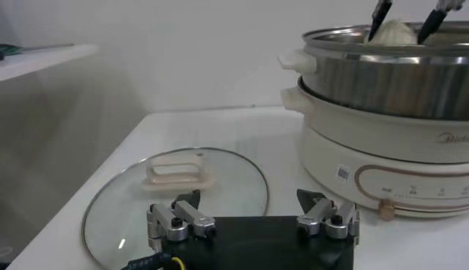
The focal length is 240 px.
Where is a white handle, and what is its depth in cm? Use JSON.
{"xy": [295, 60], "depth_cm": 33.1}
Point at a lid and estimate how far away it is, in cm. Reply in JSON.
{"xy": [124, 196], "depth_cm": 39.4}
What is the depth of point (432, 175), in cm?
27.2
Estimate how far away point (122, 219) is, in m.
0.35
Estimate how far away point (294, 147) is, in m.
0.50
